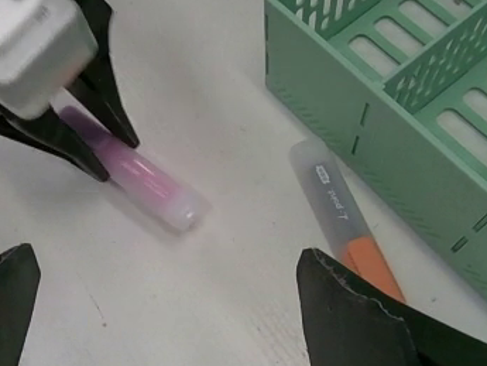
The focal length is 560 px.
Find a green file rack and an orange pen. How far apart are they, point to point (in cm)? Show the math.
Green file rack: at (472, 64), depth ≈ 35.3 cm
Orange pen: at (345, 223), depth ≈ 32.7 cm
Offset in the image plane ≈ 13.5 cm
Depth offset = 35.3 − 32.7 = 2.6 cm
Distance = √(offset in the image plane² + depth offset²) = √(13.5² + 2.6²) = 13.7 cm
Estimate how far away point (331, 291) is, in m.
0.12
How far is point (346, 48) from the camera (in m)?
0.38
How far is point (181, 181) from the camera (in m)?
0.37
